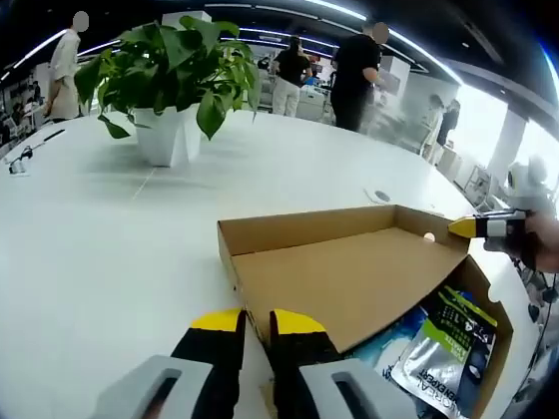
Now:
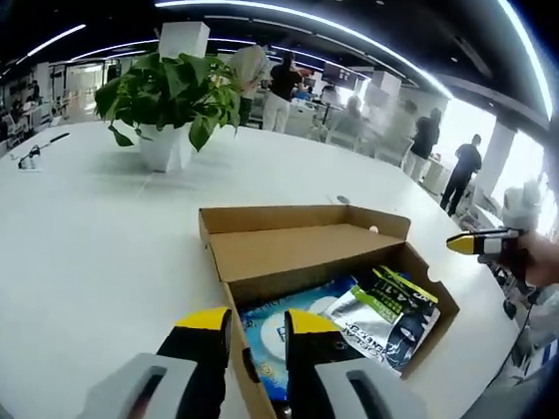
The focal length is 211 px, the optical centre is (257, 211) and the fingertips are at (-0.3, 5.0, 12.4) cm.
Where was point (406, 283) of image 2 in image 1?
[470, 307]
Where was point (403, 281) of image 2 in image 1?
[467, 304]
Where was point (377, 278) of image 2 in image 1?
[444, 304]
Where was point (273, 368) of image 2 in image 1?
out of view
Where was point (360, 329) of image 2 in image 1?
[434, 377]
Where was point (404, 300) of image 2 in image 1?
[471, 330]
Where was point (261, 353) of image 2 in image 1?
out of view
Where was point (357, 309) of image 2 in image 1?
[430, 352]
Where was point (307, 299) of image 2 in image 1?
[376, 350]
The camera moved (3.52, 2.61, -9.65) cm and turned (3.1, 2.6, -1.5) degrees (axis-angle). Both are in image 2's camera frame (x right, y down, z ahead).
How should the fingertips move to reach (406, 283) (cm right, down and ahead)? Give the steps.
In image 1: (470, 307)
Lens distortion: too large to triangulate
Estimated depth ≈ 23.6 cm
Right of the camera ≈ 21.6 cm
Down from the camera ≈ 10.5 cm
From the fingertips = (right, down, depth) − fingertips = (21.6, 10.5, 23.6) − (-0.3, 5.0, 12.4) = (21.9, 5.5, 11.2) cm
Between the fingers? no
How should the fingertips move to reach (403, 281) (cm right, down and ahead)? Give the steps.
In image 1: (467, 304)
Lens distortion: too large to triangulate
Estimated depth ≈ 24.1 cm
Right of the camera ≈ 21.3 cm
Down from the camera ≈ 10.3 cm
From the fingertips = (right, down, depth) − fingertips = (21.3, 10.3, 24.1) − (-0.3, 5.0, 12.4) = (21.6, 5.3, 11.7) cm
Between the fingers? no
